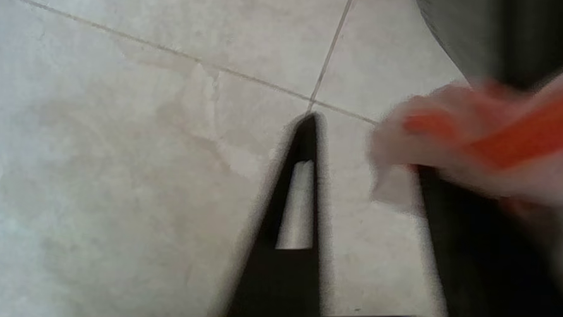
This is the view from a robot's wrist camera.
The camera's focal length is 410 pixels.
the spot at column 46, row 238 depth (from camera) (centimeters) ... 52.2
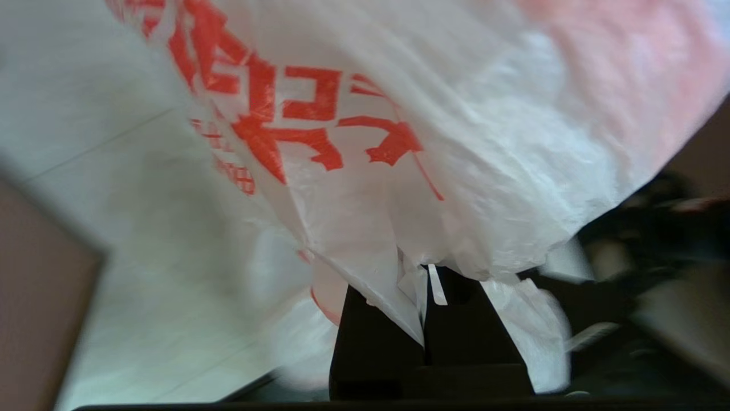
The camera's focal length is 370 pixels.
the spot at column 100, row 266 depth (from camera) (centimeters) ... 68.1
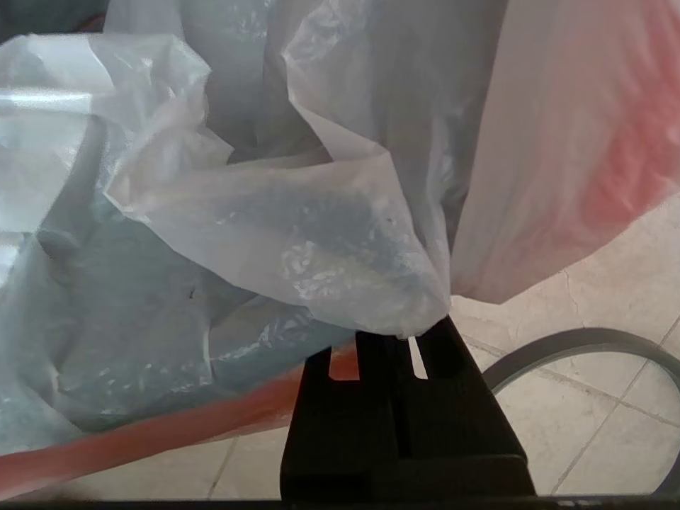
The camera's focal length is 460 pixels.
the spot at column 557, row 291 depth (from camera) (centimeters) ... 37.1
